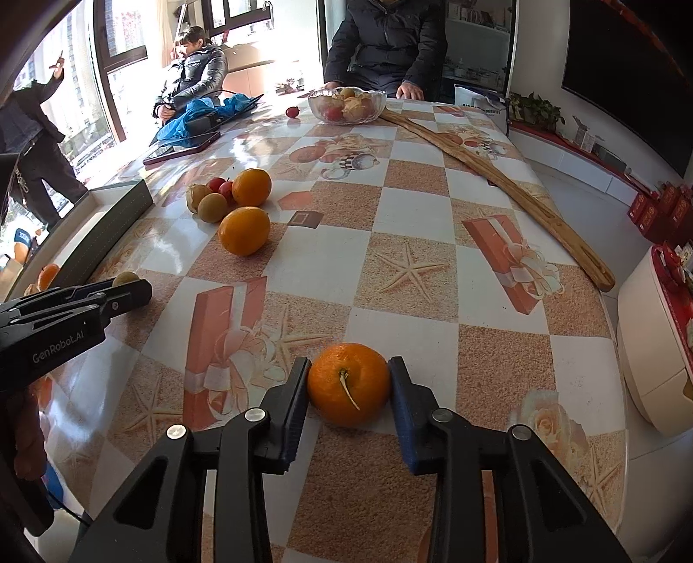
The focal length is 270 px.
camera to the orange seen at (x=350, y=376) distance pls
A. 9.9 centimeters B. 5.5 centimeters C. 3.1 centimeters D. 17.9 centimeters
=> A
What does the orange seen at (x=350, y=376) measure across?
A. 15.0 centimeters B. 7.1 centimeters C. 3.3 centimeters
=> C
For this image, determine the depth of the long wooden stick seen at (x=574, y=245).
A. 26.3 centimeters B. 43.2 centimeters C. 9.8 centimeters D. 16.0 centimeters
=> D
